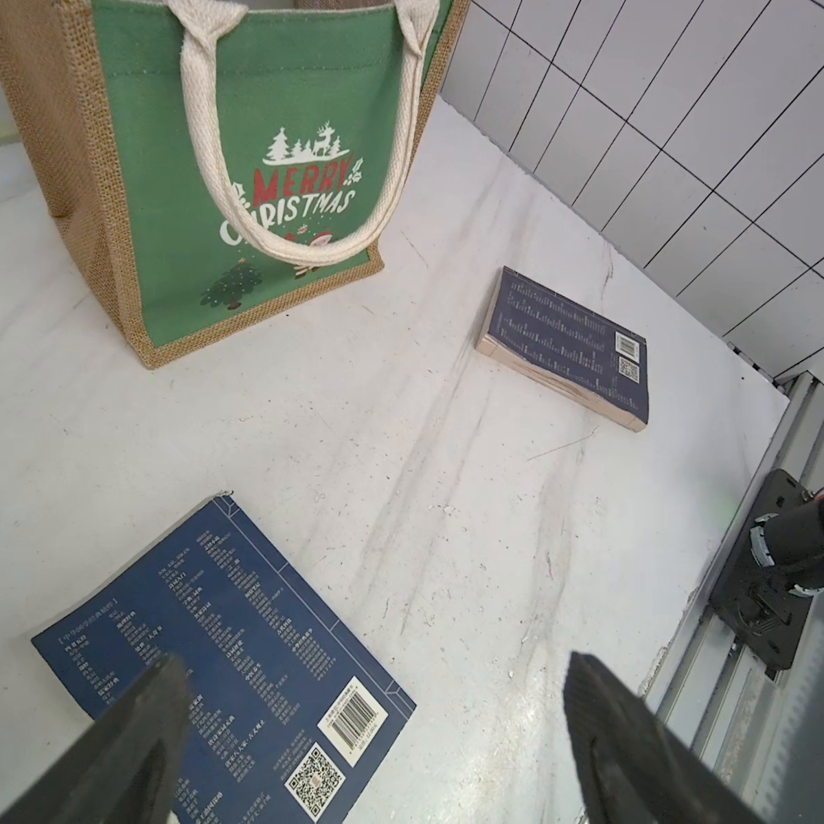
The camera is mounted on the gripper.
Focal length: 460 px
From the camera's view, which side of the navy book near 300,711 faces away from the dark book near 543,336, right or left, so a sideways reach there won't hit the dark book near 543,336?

left

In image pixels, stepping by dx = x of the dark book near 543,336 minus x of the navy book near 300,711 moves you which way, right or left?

right

